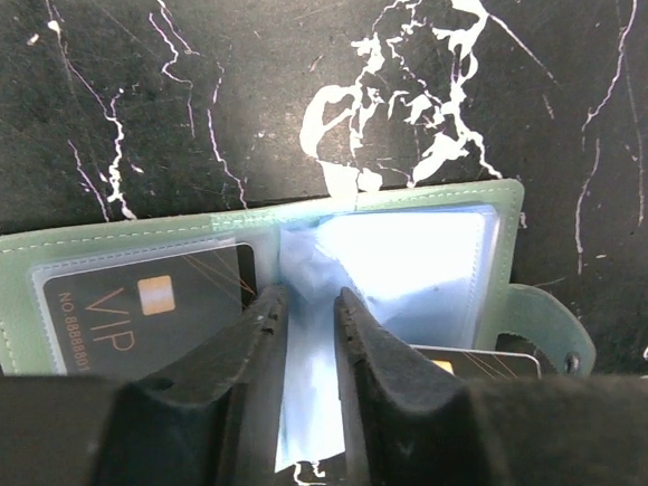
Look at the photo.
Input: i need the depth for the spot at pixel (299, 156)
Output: 135 mm
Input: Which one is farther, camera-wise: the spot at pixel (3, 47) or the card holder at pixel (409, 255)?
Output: the card holder at pixel (409, 255)
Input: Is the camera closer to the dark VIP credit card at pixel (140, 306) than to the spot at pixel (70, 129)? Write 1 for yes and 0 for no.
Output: 0
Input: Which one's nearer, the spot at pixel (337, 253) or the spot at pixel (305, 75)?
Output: the spot at pixel (305, 75)
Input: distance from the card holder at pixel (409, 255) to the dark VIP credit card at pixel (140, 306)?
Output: 84 mm
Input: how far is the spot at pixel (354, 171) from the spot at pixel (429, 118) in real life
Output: 27 mm
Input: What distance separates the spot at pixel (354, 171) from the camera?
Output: 142 mm
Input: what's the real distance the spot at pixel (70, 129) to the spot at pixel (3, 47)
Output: 21 mm
